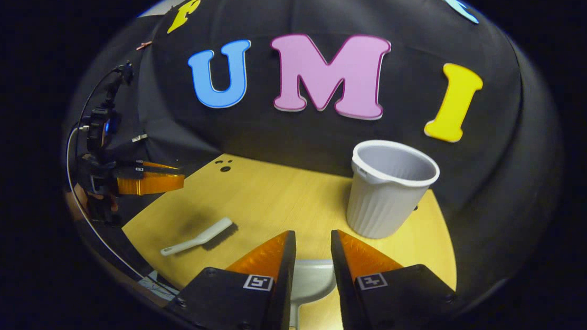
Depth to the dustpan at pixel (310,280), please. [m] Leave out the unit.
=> 0.271
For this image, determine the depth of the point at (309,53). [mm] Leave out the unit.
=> 374
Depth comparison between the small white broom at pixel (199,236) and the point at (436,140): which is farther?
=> point at (436,140)
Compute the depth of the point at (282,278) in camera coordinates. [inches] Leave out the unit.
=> 2.8
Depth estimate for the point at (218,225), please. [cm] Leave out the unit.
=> 33.5
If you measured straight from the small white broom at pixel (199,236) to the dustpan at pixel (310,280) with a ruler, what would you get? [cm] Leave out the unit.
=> 25.8
